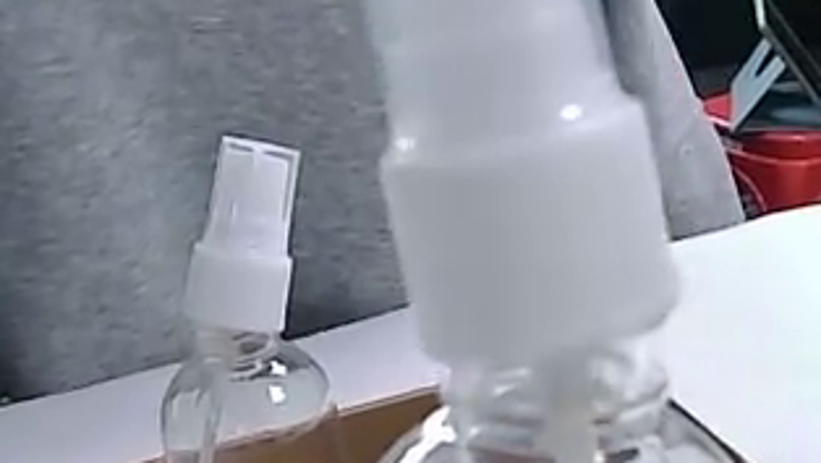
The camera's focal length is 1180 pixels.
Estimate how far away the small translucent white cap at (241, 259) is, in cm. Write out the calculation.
Real span ≈ 4.4 cm
Endpoints: (231, 327), (259, 143)
Apparent span = √((259 - 231)² + (327 - 143)²) = 186 px
Depth = focal length · real span / apparent span = 1180 · 4.4 / 186 = 27.9 cm
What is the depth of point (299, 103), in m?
0.52
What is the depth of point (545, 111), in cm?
9.0
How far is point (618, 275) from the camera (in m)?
0.10
